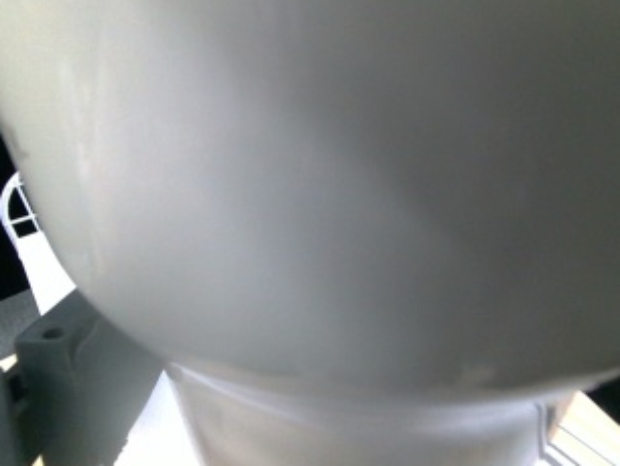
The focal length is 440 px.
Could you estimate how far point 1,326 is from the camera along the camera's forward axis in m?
1.298

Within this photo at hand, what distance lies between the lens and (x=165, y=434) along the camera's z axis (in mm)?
190

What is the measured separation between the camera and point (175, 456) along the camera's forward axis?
182 millimetres

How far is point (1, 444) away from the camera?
5.3cm

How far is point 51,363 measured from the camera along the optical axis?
6.5cm

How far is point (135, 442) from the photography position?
187 mm

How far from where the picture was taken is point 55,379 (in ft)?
0.217
